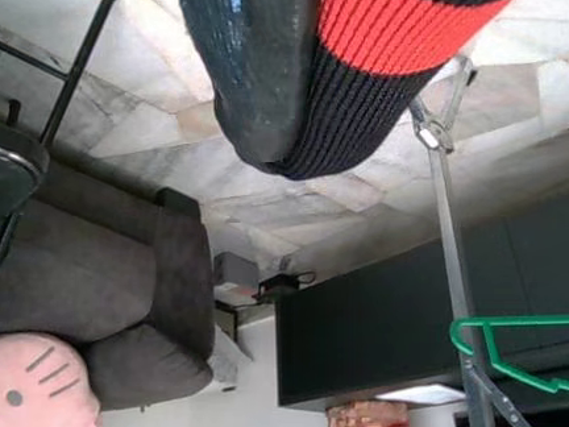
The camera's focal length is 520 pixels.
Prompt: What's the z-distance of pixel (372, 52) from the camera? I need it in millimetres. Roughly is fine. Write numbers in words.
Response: Sixty-nine millimetres.

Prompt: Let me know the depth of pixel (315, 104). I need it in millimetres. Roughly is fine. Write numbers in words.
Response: Sixty-eight millimetres.

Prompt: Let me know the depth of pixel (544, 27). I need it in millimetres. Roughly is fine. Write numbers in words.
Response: One thousand one millimetres.

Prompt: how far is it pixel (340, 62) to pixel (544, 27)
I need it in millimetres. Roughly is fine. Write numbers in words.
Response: One thousand one hundred eleven millimetres.

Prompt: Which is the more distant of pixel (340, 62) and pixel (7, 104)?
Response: Pixel (7, 104).

